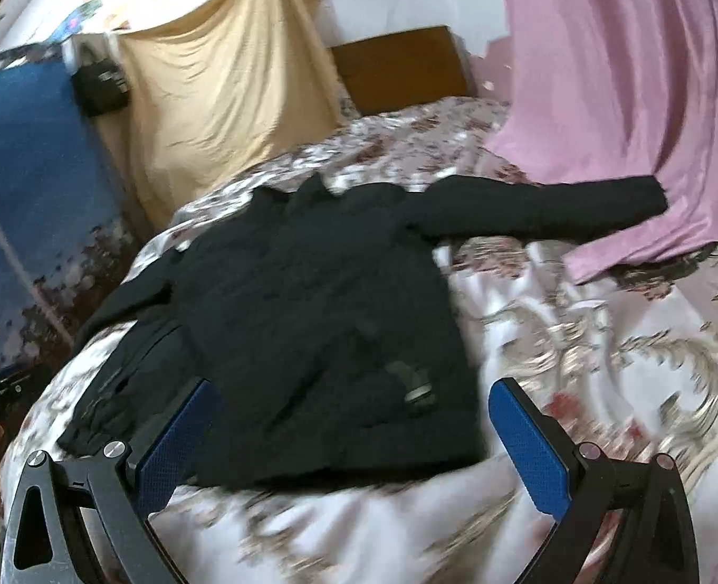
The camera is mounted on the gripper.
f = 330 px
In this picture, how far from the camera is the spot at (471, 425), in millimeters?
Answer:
It's roughly 217 mm from the lens.
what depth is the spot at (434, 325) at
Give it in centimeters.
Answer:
Roughly 34 cm from the viewpoint.
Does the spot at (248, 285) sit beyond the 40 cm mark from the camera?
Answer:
Yes.
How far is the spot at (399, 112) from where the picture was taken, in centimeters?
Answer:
That's 167 cm.
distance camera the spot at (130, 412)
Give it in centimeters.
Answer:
Maybe 32 cm.
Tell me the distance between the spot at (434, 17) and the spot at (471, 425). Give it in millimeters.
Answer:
Best guess: 2164 mm.
